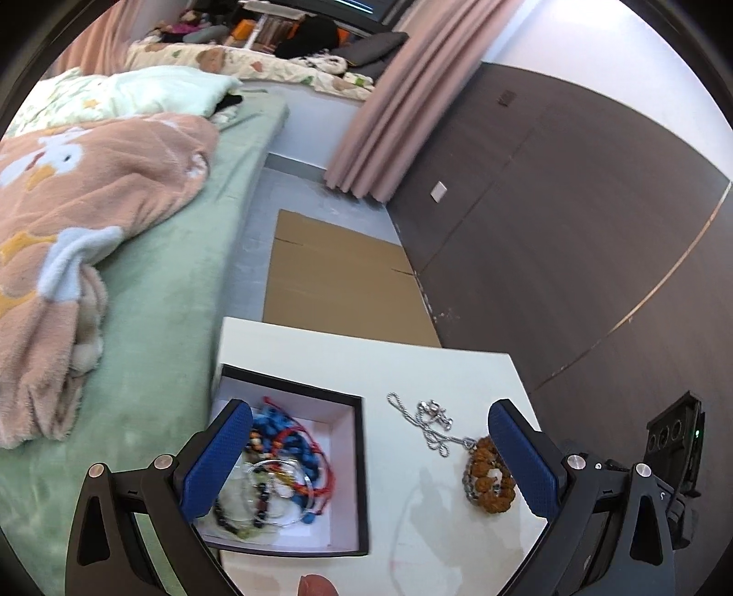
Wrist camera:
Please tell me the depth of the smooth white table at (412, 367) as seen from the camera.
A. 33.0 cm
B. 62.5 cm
A

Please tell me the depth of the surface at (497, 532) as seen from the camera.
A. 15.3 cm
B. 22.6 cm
B

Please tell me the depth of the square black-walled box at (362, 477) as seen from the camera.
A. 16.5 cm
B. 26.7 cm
A

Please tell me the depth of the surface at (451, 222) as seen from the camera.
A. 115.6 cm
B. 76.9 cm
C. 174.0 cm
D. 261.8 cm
A

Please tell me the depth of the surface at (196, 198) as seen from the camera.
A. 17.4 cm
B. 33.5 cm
B

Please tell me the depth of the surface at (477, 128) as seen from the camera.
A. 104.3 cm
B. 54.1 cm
A

